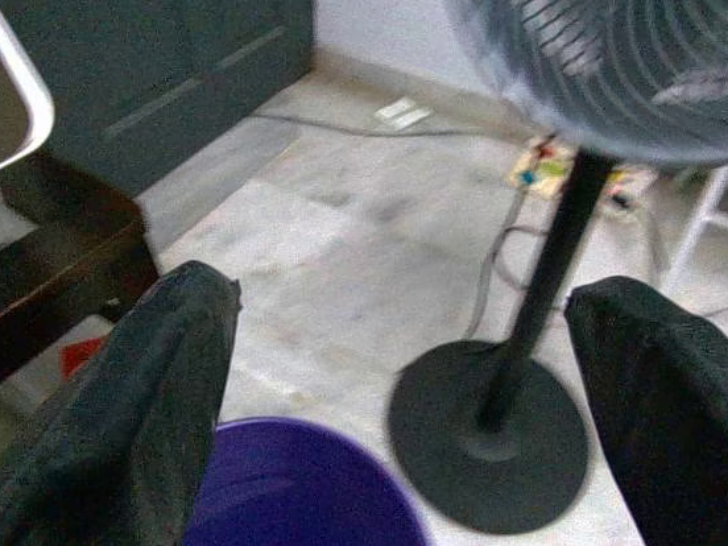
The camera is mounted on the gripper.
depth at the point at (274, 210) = 42 inches.
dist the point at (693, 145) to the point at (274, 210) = 34 inches.
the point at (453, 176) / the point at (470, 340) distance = 17 inches.
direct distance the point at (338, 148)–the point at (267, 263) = 15 inches.
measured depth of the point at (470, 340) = 34 inches.
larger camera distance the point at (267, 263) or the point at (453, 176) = The point at (453, 176).
